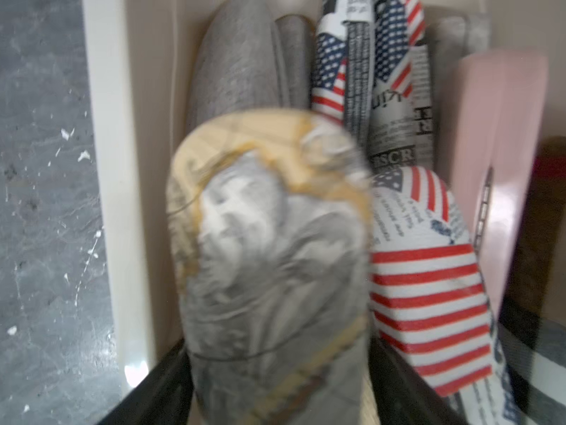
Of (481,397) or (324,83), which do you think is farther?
(324,83)

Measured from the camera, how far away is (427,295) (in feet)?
0.281

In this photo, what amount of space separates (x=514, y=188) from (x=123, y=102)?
0.511ft

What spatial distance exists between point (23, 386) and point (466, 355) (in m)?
0.368

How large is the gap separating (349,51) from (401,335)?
13.9cm

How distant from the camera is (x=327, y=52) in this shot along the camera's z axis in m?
0.139

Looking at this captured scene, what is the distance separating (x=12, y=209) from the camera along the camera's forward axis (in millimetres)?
229

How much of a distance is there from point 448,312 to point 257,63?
0.127 m

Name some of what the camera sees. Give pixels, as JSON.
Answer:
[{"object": "map-print glasses case", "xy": [272, 239]}]

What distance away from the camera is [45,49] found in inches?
9.01

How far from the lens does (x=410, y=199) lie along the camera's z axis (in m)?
0.089

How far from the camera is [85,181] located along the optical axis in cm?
23.7

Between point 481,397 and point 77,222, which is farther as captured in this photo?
point 77,222

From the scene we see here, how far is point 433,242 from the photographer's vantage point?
0.287ft

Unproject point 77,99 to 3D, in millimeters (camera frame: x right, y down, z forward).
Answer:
(-199, -102, 234)

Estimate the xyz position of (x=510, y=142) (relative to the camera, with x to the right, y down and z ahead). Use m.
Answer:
(0.094, -0.027, 0.096)

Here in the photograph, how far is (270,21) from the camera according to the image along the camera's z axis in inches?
5.30
